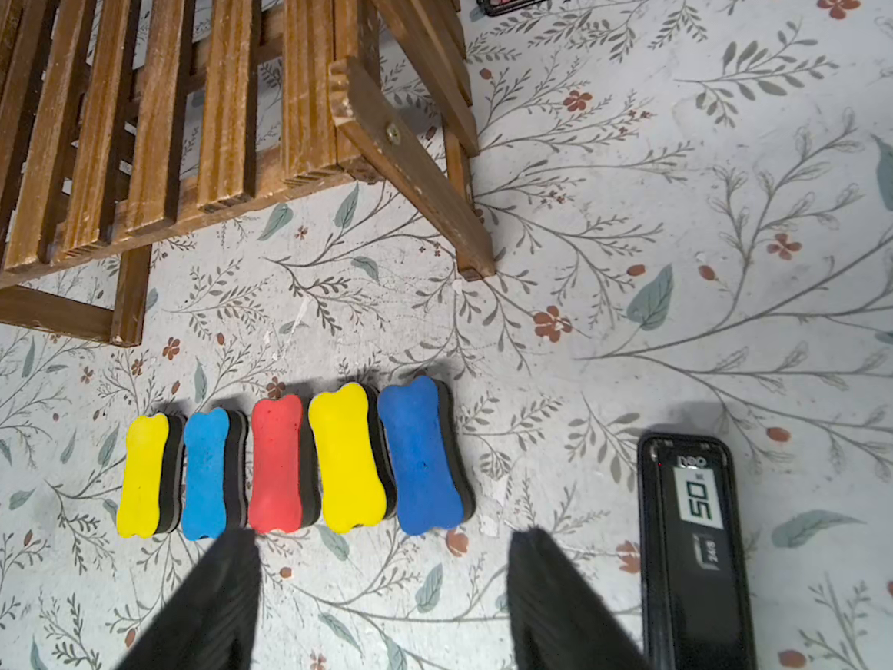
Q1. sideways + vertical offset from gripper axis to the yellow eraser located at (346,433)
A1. Go 2.5 cm left and 12.4 cm down.

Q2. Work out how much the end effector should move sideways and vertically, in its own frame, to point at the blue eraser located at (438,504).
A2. Shift 2.4 cm right and 12.8 cm down.

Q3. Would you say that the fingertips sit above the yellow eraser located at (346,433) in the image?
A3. No.

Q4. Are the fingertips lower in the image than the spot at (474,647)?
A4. No.

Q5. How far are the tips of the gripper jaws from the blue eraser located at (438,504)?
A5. 17.5 cm, roughly.

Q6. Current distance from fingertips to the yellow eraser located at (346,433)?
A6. I'd put it at 20.2 cm.

